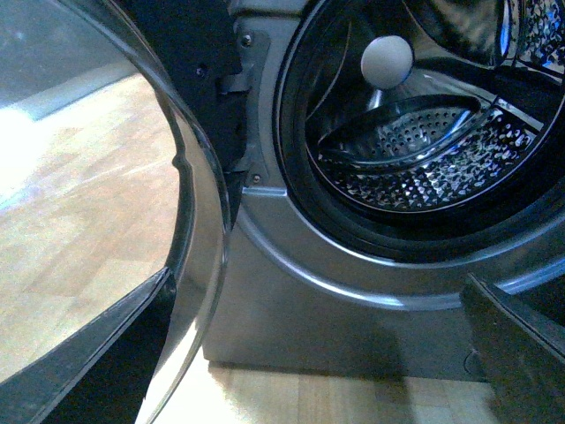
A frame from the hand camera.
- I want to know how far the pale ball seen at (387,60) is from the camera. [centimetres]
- 72.7 centimetres
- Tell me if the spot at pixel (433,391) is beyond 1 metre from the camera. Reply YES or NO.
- NO
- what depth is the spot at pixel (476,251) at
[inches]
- 18.5 inches
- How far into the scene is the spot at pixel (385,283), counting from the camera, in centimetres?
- 49.8 centimetres
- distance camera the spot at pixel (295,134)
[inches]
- 15.2 inches
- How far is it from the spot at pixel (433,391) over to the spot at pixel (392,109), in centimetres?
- 58.9 centimetres
